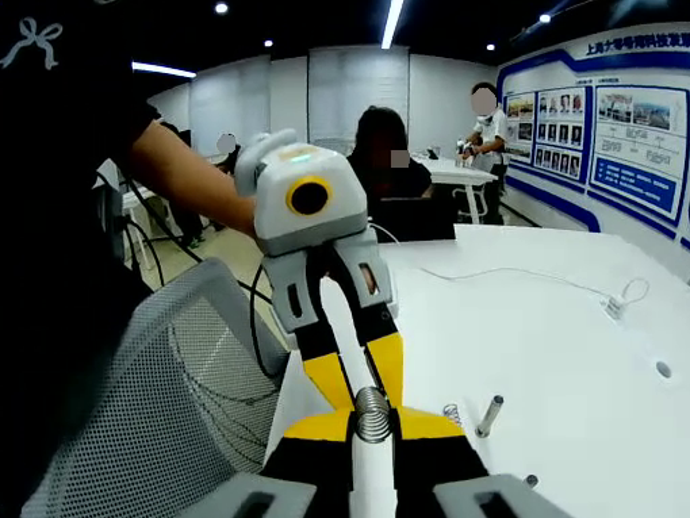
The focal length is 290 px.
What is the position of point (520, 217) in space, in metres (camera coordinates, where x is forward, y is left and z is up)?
(3.605, -2.556, 0.659)

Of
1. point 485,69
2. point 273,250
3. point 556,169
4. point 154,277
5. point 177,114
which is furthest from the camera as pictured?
point 177,114

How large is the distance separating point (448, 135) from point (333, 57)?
234.5cm

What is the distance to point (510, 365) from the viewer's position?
31.1cm

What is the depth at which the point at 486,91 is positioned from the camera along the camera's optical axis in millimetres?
2118

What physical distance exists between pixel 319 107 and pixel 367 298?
15.712 feet

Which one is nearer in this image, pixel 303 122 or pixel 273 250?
pixel 273 250

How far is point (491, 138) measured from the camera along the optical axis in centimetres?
225.5

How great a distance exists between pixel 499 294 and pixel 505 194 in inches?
170.76

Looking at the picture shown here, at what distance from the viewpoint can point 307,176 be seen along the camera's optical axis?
16.3 centimetres

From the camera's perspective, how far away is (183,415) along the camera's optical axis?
0.734ft

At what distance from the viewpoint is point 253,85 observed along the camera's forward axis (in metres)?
4.099

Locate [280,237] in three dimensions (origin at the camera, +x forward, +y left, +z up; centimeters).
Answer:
(18.6, 4.3, 1.5)

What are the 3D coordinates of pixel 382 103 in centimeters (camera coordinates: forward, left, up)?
(411.8, -54.0, 253.8)

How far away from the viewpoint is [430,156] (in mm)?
3265

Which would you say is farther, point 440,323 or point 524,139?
point 524,139

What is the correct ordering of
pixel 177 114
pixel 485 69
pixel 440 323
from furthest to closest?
pixel 177 114
pixel 485 69
pixel 440 323

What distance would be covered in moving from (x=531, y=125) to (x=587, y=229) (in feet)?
5.621

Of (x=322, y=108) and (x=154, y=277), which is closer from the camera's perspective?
(x=154, y=277)

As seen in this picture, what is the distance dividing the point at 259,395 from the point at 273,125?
4.854 meters

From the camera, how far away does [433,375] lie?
318 mm

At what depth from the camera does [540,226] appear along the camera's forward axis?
305.3cm

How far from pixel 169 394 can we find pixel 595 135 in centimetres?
325.2
